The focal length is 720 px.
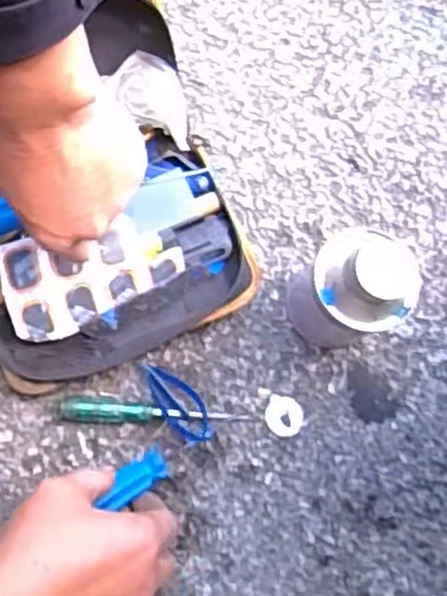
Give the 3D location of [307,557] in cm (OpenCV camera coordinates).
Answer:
(5.6, 17.5, 52.3)

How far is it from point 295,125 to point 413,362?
204mm

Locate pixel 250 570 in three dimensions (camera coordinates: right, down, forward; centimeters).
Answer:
(1.6, 18.2, 51.6)

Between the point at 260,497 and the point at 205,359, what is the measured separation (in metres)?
0.10

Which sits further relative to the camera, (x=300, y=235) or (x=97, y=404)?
(x=300, y=235)

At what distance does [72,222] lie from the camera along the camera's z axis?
38.7cm

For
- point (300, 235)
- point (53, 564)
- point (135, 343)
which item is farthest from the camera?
point (300, 235)

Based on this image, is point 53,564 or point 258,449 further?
point 258,449

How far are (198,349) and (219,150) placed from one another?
0.16m

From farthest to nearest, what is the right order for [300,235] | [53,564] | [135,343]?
[300,235] > [135,343] > [53,564]

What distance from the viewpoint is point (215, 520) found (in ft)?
1.70

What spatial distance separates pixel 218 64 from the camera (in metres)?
0.59

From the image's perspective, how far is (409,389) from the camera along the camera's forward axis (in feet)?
1.81

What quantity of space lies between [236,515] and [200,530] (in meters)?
0.03

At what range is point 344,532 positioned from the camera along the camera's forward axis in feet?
1.74

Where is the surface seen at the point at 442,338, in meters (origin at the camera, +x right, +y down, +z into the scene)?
(0.161, 0.028, 0.562)

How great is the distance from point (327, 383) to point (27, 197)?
0.27m

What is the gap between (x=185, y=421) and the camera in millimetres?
522

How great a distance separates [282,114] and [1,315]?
27.2cm

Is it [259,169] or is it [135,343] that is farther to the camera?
[259,169]

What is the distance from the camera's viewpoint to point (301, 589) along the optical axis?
1.700ft

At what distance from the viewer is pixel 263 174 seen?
57.1 centimetres

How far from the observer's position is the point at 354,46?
23.65 inches
